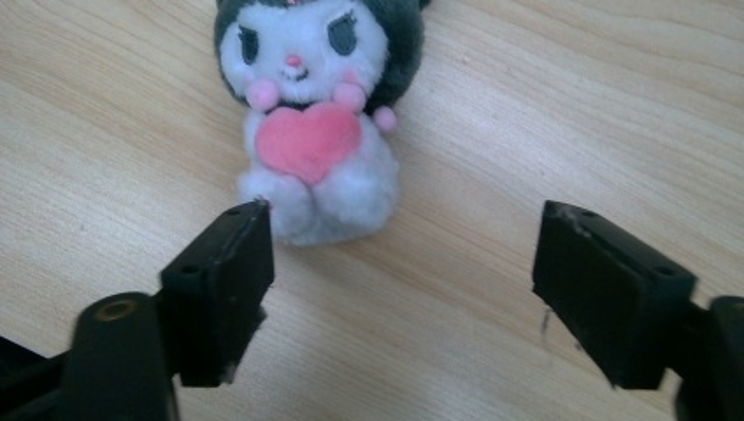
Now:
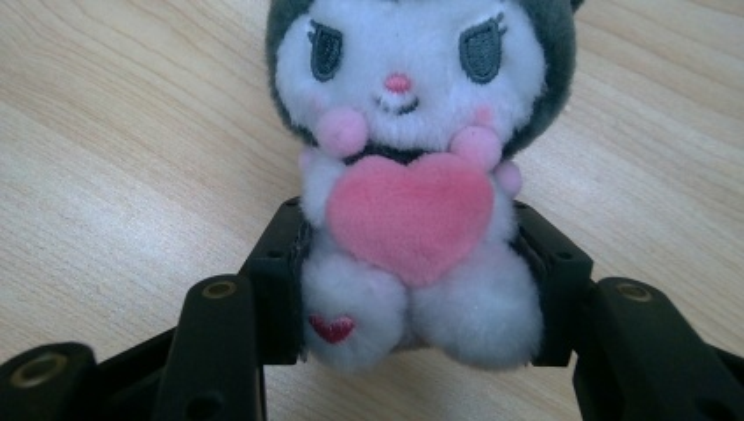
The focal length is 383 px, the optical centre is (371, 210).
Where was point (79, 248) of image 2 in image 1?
[66, 193]
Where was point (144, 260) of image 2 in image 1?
[121, 200]
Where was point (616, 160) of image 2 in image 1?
[509, 100]
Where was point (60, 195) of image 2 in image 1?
[47, 150]
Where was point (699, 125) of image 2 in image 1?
[576, 68]
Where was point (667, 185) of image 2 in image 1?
[552, 118]
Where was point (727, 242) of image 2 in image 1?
[602, 164]
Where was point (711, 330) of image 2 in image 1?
hidden
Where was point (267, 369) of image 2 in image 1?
hidden
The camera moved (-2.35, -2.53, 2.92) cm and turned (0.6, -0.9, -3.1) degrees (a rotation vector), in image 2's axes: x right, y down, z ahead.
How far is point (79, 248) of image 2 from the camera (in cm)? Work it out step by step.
Same point in image 1: (66, 193)
Lens distortion: small
Without the rotation = (66, 193) rotated by (-0.6, 0.9, 3.1) degrees = (77, 181)
Disparity in y = 181 - 248 = -67 px
Pixels from centre = 181 - 210 = -29 px
Depth = (focal length × move down - pixels from centre × move ahead) / disparity = (383 × (-2.53) - (-29) × 2.92) / (-67) = (-968.99 - (-84.68)) / (-67) = -884.31 / (-67) = 13.2 cm
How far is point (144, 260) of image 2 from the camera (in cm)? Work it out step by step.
Same point in image 1: (121, 200)
Lens distortion: small
Without the rotation = (121, 200) rotated by (-0.6, 0.9, 3.1) degrees = (130, 191)
Disparity in y = 191 - 260 = -69 px
Pixels from centre = 191 - 210 = -19 px
Depth = (focal length × move down - pixels from centre × move ahead) / disparity = (383 × (-2.53) - (-19) × 2.92) / (-69) = (-968.99 - (-55.48)) / (-69) = -913.51 / (-69) = 13.2 cm
